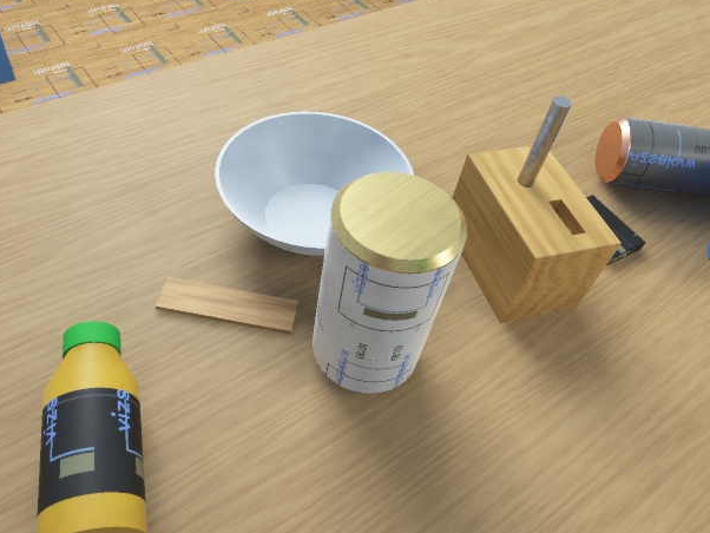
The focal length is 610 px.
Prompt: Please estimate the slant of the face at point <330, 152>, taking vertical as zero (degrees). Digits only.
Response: 39

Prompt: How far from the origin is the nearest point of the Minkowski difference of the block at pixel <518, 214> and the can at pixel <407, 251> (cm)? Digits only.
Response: 6.3

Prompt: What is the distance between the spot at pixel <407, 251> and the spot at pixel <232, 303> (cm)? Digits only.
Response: 15.5

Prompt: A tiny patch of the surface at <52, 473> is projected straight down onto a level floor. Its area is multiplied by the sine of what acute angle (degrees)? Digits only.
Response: 53

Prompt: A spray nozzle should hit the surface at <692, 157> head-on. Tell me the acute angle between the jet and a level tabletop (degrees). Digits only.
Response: 42

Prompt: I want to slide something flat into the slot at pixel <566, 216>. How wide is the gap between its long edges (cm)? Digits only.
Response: 1.0

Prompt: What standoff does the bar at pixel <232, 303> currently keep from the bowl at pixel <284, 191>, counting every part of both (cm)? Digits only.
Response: 3.1

